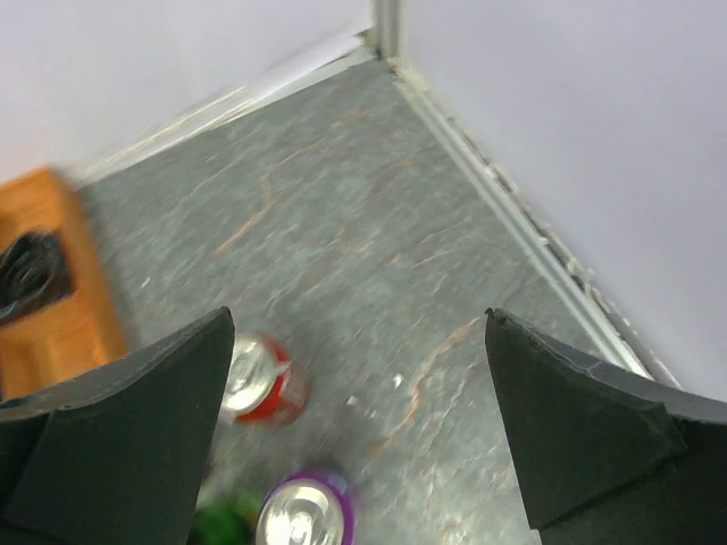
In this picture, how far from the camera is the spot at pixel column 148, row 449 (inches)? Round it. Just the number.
4
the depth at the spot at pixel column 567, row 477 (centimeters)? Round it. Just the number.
9
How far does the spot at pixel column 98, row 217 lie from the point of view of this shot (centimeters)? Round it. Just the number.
51
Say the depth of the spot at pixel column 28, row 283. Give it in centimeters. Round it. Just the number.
44
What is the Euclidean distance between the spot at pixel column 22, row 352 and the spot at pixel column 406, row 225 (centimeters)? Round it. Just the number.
41
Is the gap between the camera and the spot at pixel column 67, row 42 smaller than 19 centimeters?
No
